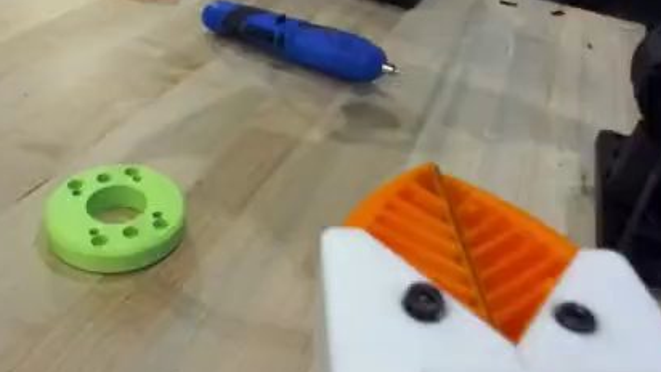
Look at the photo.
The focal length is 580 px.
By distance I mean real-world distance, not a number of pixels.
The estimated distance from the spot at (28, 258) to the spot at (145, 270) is 72 mm.
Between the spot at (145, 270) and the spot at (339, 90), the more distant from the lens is the spot at (339, 90).
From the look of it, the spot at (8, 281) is 338 mm from the camera.
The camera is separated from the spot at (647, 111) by 431 mm.
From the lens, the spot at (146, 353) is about 317 mm away.
